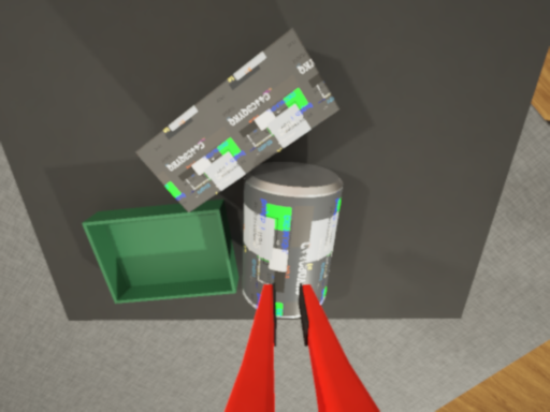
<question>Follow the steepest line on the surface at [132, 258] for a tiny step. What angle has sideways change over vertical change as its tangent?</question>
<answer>90°</answer>
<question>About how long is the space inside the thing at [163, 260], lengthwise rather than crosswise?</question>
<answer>11.4 centimetres</answer>
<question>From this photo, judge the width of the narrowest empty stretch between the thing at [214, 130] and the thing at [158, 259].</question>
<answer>1.5 centimetres</answer>
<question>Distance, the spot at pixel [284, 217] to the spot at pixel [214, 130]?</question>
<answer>7.1 centimetres</answer>
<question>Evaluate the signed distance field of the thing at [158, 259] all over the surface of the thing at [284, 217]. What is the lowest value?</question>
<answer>1.3 centimetres</answer>
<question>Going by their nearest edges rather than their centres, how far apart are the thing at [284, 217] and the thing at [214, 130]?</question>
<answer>0.4 centimetres</answer>
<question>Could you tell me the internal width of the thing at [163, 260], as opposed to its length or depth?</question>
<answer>8.3 centimetres</answer>
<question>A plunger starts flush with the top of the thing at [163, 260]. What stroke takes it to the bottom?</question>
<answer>2.2 centimetres</answer>
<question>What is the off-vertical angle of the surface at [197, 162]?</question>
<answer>90°</answer>
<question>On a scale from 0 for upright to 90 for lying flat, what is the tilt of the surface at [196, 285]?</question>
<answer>1°</answer>
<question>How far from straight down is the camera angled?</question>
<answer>23°</answer>
